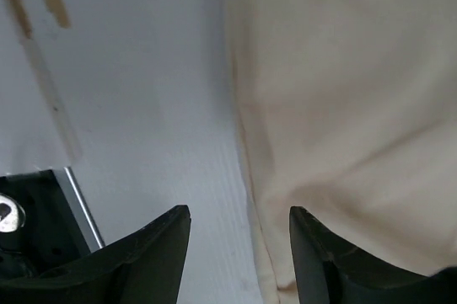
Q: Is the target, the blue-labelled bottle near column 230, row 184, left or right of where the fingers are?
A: no blue-labelled bottle visible
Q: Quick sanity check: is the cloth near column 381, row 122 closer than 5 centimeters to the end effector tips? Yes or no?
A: no
